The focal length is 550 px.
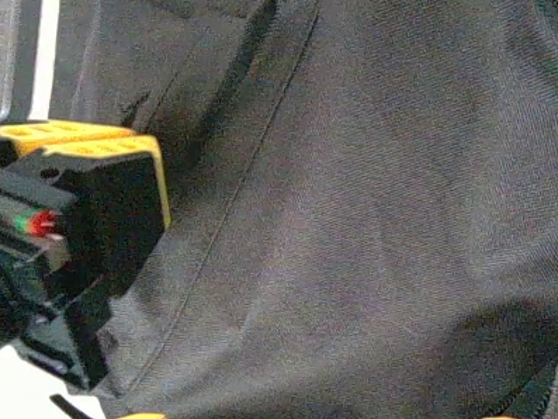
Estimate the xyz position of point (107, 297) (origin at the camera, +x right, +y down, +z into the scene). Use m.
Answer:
(-0.059, 0.030, 0.192)

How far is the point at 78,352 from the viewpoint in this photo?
7.15 inches

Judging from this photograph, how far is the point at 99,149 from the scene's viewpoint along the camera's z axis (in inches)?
8.04

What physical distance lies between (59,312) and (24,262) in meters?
0.020

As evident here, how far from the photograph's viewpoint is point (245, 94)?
273mm

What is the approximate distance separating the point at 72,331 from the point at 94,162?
0.056 m

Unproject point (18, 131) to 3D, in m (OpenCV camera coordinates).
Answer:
(-0.095, -0.028, 0.208)

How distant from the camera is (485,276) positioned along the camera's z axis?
8.25 inches

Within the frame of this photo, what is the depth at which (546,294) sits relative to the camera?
20.1 cm

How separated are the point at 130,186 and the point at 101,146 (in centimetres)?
1.8

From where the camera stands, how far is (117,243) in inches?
7.93

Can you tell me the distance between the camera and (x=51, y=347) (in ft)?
0.611

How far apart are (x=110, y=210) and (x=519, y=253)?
150 mm

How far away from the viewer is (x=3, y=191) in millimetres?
172

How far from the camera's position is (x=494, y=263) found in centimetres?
20.8

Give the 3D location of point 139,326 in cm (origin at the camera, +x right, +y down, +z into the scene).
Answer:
(-7.5, 6.4, 30.0)
